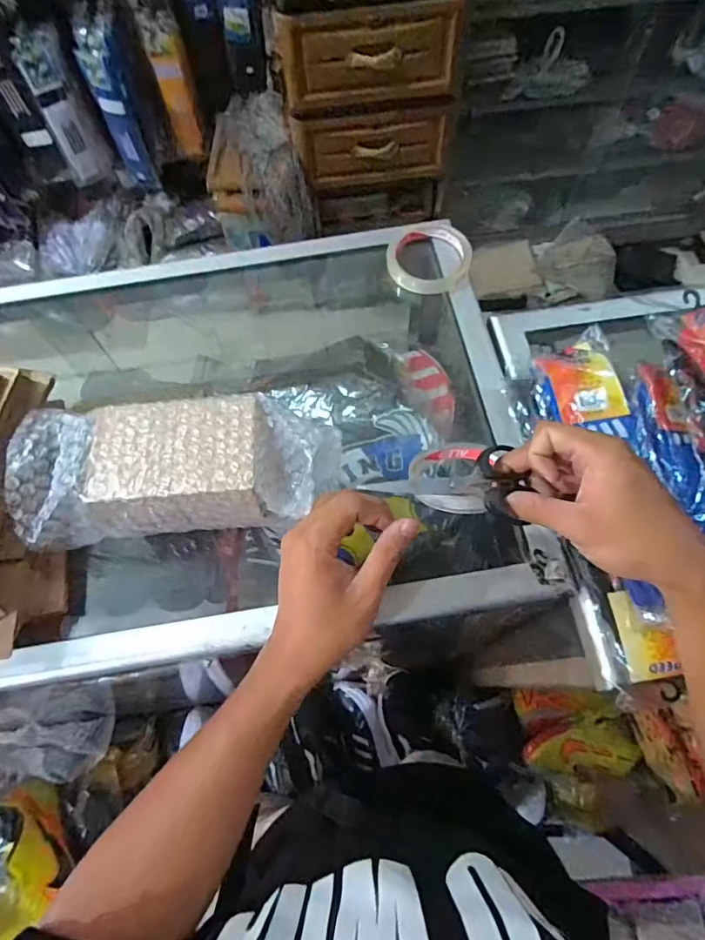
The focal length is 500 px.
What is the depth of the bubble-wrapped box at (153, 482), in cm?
39.9
